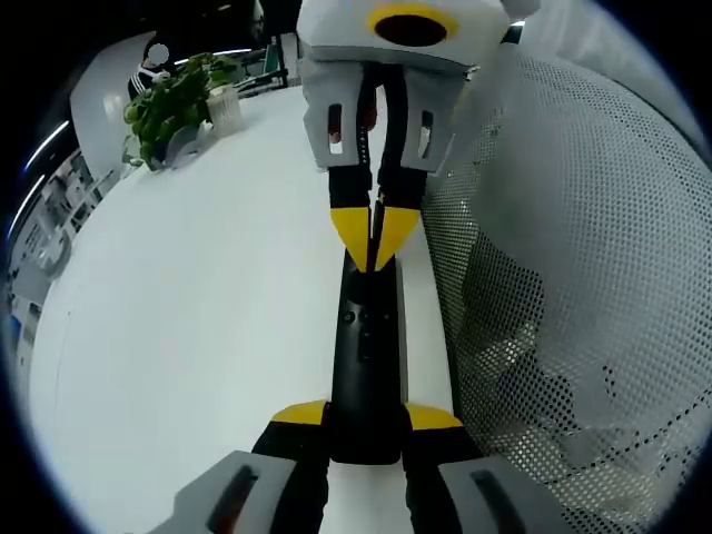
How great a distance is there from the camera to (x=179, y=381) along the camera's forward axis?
122mm

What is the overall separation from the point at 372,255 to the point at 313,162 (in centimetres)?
20.8

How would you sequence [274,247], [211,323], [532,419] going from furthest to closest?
[274,247], [211,323], [532,419]

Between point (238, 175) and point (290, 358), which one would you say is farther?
point (238, 175)

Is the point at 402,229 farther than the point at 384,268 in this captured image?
No

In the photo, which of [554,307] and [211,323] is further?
[211,323]

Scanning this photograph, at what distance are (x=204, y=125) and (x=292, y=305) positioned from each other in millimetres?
611

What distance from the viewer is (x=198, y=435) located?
10.2cm

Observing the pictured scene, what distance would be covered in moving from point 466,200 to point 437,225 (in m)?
0.04

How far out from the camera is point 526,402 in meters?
0.11

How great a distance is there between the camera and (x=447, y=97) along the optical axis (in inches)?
3.59

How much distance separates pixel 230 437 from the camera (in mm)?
106

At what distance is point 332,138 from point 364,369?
0.413 feet

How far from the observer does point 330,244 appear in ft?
0.63

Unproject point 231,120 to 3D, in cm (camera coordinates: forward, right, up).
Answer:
(39.3, -33.0, 40.3)

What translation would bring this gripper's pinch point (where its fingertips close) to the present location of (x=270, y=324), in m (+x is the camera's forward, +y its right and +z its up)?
(0.028, -0.064, 0.024)

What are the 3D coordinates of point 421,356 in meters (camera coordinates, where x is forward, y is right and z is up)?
(0.140, 0.033, -0.044)

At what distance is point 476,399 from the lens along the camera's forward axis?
5.15 inches

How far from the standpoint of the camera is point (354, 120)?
9.4 centimetres

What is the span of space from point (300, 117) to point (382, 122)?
213 millimetres

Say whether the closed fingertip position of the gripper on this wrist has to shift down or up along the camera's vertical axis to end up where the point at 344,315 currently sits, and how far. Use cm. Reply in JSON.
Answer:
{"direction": "up", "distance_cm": 3.2}

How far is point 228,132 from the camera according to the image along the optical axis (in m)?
0.42

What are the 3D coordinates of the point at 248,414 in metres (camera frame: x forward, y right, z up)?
(0.116, -0.074, -0.079)

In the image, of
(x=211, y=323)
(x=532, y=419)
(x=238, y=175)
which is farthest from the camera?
(x=238, y=175)

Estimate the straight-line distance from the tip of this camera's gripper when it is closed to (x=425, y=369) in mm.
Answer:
40

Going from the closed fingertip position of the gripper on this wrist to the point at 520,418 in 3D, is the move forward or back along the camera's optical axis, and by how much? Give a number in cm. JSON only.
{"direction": "back", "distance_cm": 2.1}

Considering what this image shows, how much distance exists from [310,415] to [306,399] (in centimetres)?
4.4
